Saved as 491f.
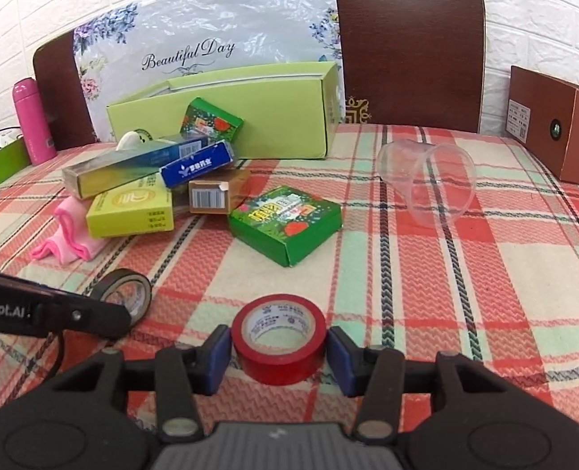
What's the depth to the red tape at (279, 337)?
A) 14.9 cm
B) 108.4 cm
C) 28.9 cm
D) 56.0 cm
A) 14.9 cm

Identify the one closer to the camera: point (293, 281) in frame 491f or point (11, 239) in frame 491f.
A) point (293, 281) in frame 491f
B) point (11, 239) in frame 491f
A) point (293, 281) in frame 491f

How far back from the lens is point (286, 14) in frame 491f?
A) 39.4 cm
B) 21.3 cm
A) 39.4 cm

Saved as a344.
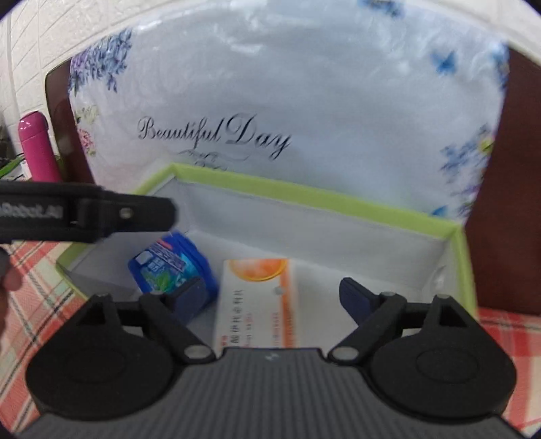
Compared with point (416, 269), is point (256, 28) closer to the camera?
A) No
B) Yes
B) Yes

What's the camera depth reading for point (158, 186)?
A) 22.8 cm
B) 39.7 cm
A) 22.8 cm

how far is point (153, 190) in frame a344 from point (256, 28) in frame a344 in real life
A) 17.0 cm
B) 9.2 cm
A) 17.0 cm

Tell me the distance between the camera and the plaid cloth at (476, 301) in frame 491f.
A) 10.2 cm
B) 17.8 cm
B) 17.8 cm

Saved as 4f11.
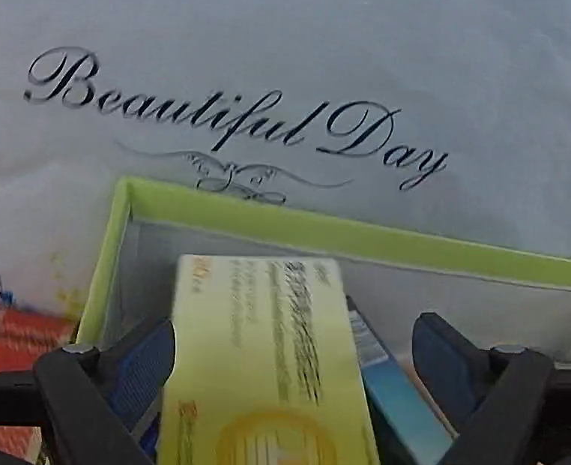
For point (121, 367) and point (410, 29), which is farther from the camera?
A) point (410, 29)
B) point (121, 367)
A) point (410, 29)

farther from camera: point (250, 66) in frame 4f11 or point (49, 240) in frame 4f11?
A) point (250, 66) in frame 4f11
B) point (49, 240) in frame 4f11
B) point (49, 240) in frame 4f11

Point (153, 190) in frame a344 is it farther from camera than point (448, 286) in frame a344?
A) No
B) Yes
B) Yes

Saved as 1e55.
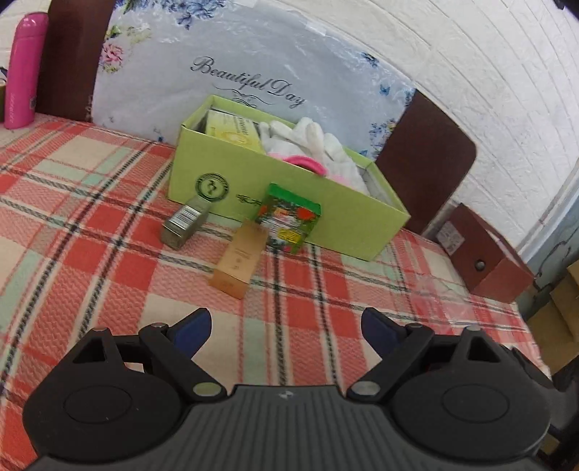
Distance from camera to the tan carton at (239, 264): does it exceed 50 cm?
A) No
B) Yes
A) No

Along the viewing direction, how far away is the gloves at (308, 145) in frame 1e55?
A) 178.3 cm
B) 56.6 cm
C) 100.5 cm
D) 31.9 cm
D) 31.9 cm

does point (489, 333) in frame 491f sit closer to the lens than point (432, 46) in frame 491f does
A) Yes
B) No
A) Yes

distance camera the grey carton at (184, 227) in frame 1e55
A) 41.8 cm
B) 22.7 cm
B) 22.7 cm

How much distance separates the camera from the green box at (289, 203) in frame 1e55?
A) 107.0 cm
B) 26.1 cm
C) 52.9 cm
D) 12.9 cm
B) 26.1 cm

